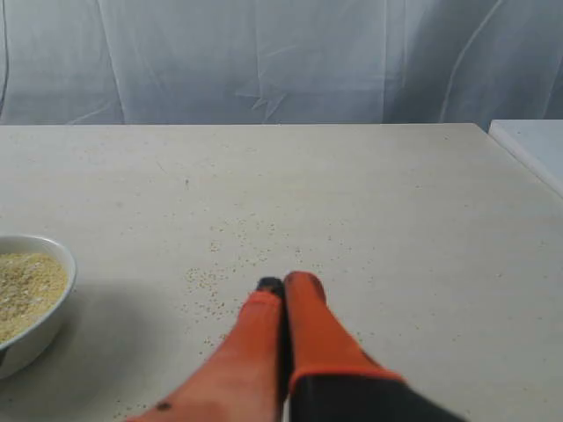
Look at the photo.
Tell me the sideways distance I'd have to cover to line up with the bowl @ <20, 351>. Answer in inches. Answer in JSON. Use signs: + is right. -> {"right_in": -6.4}
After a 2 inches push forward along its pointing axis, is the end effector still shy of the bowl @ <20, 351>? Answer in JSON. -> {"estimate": true}
